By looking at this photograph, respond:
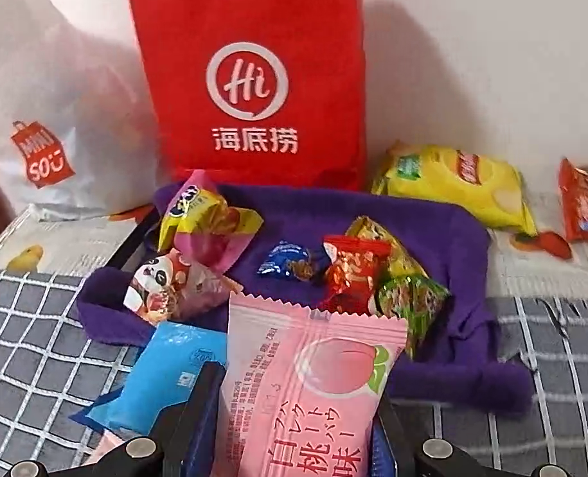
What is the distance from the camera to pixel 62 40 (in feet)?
1.144

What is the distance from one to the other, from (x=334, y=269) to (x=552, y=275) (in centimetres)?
23.6

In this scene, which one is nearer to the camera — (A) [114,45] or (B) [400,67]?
(B) [400,67]

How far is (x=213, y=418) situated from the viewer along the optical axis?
92 millimetres

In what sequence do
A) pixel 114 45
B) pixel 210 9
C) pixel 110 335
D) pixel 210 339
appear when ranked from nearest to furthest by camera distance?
pixel 210 339, pixel 110 335, pixel 210 9, pixel 114 45

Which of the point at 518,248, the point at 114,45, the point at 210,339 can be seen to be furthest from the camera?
the point at 114,45

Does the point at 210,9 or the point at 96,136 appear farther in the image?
the point at 96,136

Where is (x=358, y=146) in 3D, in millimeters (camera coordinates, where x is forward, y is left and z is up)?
(386, -64, 92)

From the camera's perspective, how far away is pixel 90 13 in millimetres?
441

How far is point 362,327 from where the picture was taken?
10.9cm

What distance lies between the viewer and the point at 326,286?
1.102 feet

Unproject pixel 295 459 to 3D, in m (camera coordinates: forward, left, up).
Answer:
(0.083, -0.001, -0.052)

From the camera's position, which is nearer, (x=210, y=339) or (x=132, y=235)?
(x=210, y=339)

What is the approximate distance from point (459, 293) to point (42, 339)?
379mm

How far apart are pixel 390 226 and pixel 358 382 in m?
0.322

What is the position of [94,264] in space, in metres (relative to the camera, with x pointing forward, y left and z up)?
(0.405, 0.224, -0.026)

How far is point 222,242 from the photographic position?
378 mm

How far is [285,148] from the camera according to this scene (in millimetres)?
403

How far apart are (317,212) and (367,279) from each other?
13.2cm

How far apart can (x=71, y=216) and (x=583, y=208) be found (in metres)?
0.654

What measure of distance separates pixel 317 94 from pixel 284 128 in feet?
0.169

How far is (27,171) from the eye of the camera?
43.2cm

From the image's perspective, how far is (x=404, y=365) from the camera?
0.793 ft
